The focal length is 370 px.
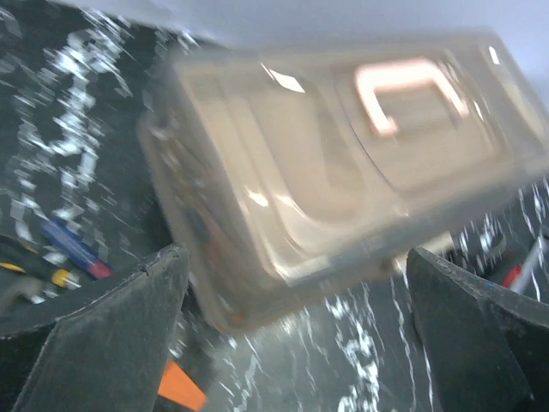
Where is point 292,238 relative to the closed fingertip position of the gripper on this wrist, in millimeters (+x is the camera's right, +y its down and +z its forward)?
(3, 1, 89)

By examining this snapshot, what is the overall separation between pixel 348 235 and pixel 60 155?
0.338 meters

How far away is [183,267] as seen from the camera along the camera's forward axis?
0.147 meters

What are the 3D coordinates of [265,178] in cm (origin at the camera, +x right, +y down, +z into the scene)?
(-0.5, -1.8, 24.8)

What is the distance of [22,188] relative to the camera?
1.297 ft

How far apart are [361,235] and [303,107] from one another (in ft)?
0.345

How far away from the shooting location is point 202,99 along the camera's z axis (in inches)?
10.00

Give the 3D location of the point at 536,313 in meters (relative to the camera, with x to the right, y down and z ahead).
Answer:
(0.058, 0.024, 0.077)

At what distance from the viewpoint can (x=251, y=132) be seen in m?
0.257

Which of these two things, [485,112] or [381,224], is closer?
[381,224]

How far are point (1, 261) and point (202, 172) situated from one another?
0.233 metres

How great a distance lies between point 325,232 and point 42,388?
0.638 ft

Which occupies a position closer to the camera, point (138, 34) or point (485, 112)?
point (485, 112)

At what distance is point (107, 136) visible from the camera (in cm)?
44.6

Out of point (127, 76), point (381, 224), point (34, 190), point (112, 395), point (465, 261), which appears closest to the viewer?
point (112, 395)

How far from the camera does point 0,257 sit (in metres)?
0.353

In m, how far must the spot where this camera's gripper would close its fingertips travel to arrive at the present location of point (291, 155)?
0.124

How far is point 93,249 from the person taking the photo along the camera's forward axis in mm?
395

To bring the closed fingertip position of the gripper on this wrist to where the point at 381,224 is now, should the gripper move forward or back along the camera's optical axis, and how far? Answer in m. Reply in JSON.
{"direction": "forward", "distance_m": 0.113}

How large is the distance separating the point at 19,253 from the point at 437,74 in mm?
428

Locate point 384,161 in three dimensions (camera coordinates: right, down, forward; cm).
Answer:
(8.7, -3.5, 28.6)

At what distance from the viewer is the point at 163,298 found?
126 mm

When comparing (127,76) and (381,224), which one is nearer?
(381,224)

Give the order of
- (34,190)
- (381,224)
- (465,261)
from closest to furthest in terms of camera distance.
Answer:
1. (381,224)
2. (34,190)
3. (465,261)

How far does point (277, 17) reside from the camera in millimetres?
528

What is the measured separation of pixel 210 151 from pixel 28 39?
0.367 m

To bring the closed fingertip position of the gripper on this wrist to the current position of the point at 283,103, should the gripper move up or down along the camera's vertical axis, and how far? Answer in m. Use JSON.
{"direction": "up", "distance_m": 0.095}
